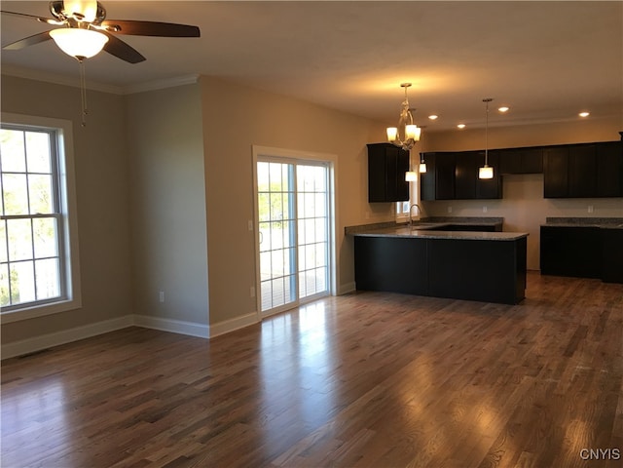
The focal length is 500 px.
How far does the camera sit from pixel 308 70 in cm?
476

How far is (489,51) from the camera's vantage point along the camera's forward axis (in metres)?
4.22

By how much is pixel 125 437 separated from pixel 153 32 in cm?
232

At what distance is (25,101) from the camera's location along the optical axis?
4.61 metres

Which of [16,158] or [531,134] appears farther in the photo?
[531,134]

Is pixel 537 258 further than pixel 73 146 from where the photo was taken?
Yes

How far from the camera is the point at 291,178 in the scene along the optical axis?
6262mm

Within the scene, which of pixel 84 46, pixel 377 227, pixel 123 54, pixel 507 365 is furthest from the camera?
pixel 377 227

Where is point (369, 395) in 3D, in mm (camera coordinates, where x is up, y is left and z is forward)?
(-1137, -409, 3498)

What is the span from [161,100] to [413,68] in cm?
261

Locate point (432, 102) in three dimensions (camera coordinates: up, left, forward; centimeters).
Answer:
(176, -163, 665)

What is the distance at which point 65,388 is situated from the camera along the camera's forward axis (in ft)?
12.4

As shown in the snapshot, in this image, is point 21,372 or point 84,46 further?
point 21,372

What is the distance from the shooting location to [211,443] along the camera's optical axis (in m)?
2.86

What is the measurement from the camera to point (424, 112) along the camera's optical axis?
24.4ft

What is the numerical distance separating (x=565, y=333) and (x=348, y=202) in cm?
342

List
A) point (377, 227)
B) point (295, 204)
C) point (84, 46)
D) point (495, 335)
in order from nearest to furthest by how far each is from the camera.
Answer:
point (84, 46) < point (495, 335) < point (295, 204) < point (377, 227)

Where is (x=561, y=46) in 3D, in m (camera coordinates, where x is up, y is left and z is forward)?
(1.56, -2.08, 4.13)

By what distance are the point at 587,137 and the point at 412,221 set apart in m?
3.25

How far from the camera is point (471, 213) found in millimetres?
9688

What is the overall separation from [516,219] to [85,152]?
734 centimetres

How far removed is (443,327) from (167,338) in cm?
289

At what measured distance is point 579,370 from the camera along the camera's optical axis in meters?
3.91
